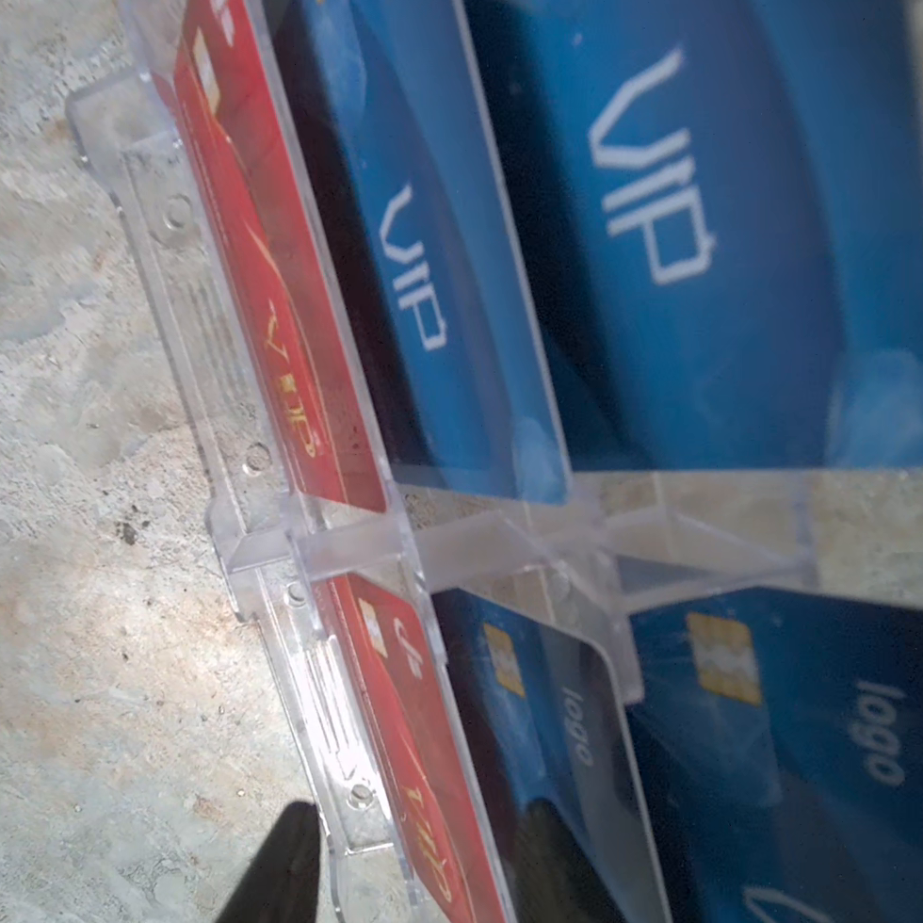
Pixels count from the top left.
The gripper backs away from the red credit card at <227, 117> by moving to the right.
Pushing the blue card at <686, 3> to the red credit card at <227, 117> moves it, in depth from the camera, farther
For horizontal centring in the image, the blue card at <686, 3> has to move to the left.
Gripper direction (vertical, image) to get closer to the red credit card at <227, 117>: up.
